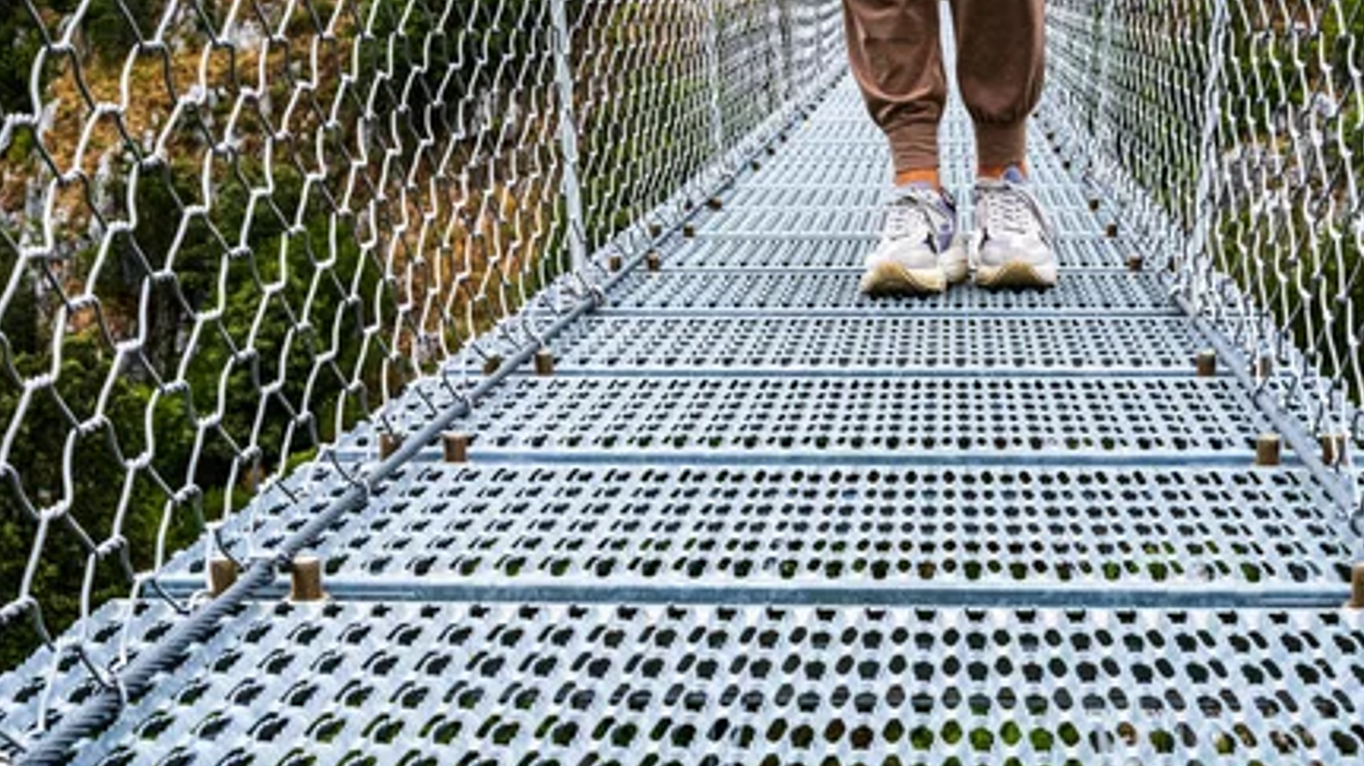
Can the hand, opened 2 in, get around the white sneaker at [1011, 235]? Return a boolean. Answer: false
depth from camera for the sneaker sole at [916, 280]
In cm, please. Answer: About 243.1 cm.
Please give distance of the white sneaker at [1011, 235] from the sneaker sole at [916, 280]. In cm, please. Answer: About 12.7 cm.
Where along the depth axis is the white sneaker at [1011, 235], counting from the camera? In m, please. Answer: It's about 2.444 m away.
